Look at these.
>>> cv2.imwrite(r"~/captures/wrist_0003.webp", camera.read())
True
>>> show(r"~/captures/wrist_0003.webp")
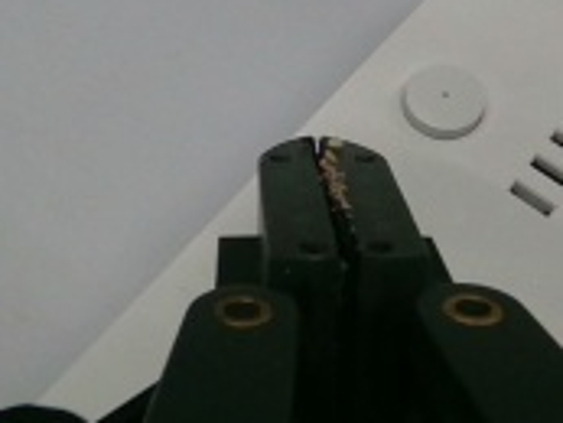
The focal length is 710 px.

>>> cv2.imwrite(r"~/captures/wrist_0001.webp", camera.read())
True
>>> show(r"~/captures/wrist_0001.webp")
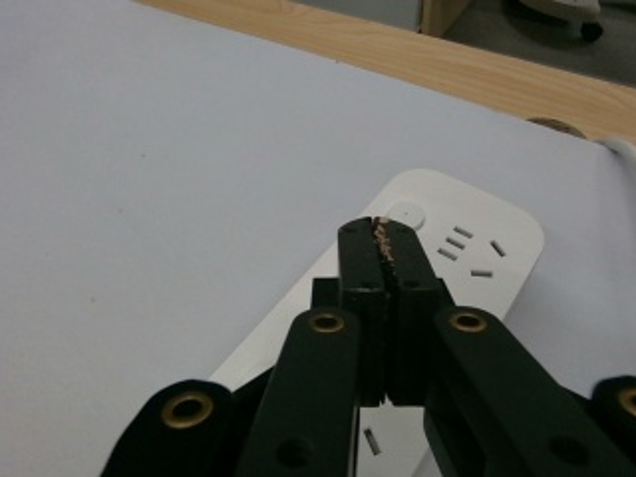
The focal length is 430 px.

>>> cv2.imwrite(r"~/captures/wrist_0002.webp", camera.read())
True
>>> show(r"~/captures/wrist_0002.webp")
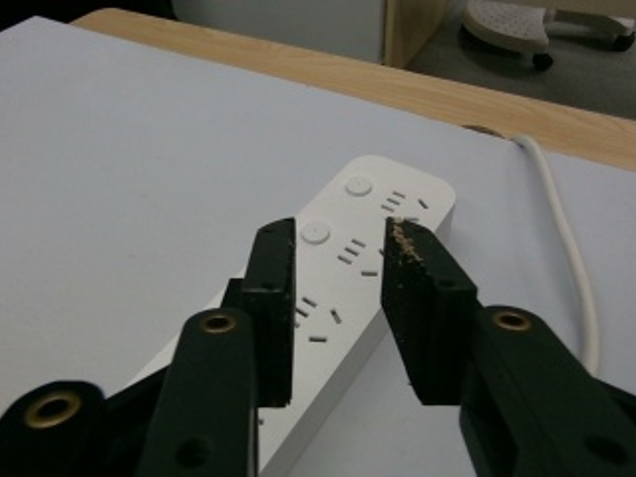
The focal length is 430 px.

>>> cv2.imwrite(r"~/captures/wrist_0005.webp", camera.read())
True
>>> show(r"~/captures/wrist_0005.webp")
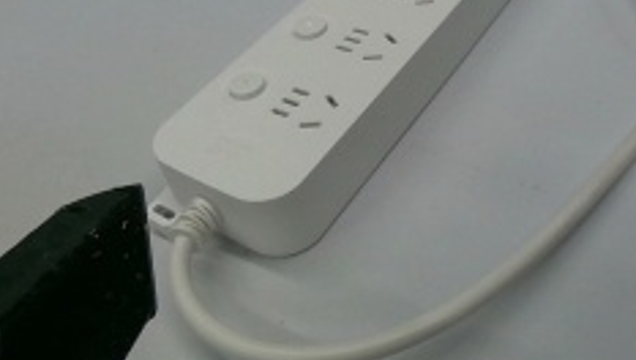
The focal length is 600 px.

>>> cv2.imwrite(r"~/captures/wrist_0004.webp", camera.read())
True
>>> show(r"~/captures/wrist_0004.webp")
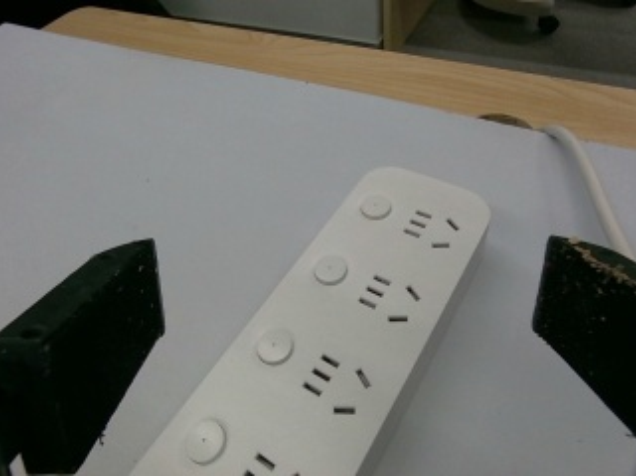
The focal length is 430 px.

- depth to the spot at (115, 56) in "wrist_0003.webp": 0.175 metres
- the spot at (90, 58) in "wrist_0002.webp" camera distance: 0.459 metres
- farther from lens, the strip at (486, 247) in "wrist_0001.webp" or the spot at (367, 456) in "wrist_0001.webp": the strip at (486, 247) in "wrist_0001.webp"
